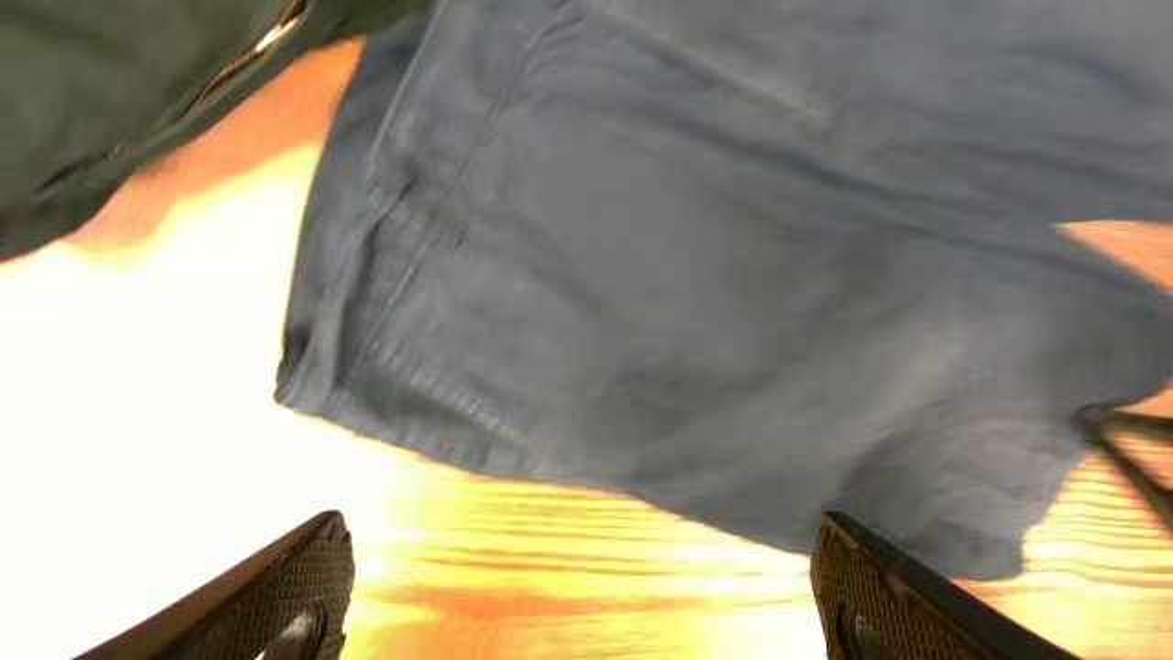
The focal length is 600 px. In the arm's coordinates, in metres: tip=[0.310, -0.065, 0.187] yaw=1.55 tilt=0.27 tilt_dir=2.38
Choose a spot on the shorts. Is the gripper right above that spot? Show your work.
Shorts: at (734, 275)
Spot straight below the gripper: (509, 294)
Error right in the picture ≈ 0.114 m
Error up in the picture ≈ 0.006 m
Picture right, in the arm's axes = (cos(yaw), sin(yaw)) = (cos(1.55), sin(1.55)) = (0.021, 1.000)
Picture up, in the arm's axes = (-sin(yaw), cos(yaw)) = (-1.000, 0.021)
Move = error right × picture right + error up × picture up = 0.114 × (0.021, 1.000) + 0.006 × (-1.000, 0.021) = (-0.004, 0.114) m
New position = tip + move = (0.310, -0.065) + (-0.004, 0.114) = (0.306, 0.049) m
Distance to move = √((-0.004)² + 0.114²) = 0.114 m
Lined up (within 0.02 m)? 0.114 ≥ 0.02, so no
